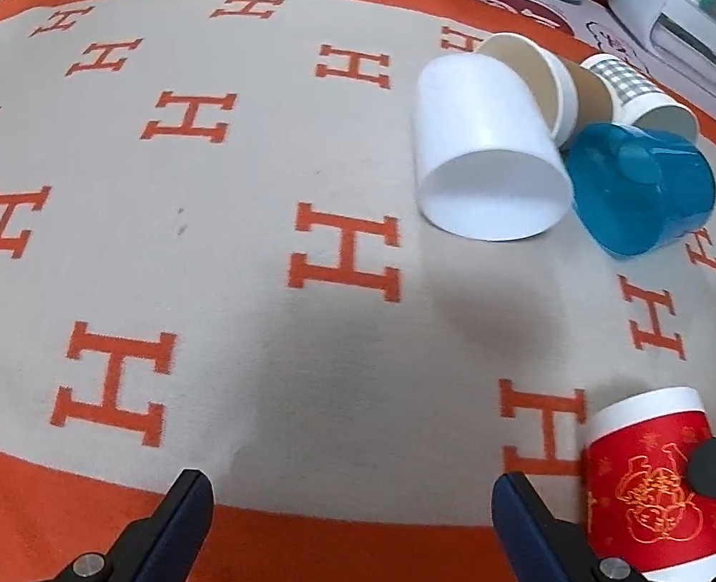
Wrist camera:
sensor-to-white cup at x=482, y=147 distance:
155 mm.
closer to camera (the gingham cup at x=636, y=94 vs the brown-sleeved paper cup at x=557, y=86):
The brown-sleeved paper cup.
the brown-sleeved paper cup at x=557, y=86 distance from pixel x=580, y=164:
53 mm.
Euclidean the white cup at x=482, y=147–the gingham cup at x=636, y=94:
166 mm.
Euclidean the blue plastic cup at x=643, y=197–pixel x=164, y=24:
330 mm.
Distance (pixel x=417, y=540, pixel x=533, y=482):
53 mm.
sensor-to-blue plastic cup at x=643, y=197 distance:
189 mm.
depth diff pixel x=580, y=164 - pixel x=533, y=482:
71 mm.
